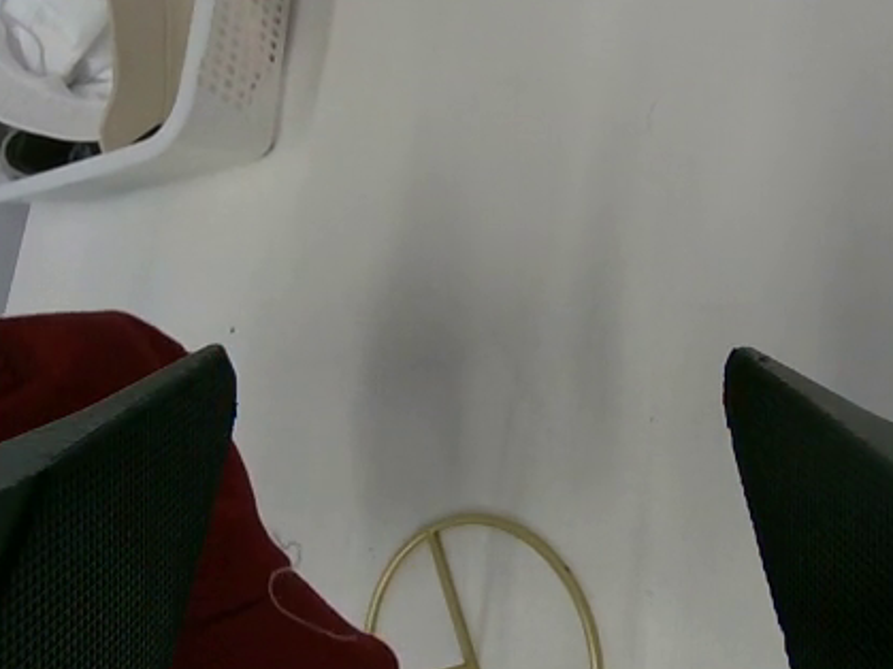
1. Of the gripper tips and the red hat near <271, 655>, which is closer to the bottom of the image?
the red hat near <271, 655>
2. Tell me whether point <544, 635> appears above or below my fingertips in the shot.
below
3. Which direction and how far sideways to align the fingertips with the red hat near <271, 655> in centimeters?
left 5.0 cm
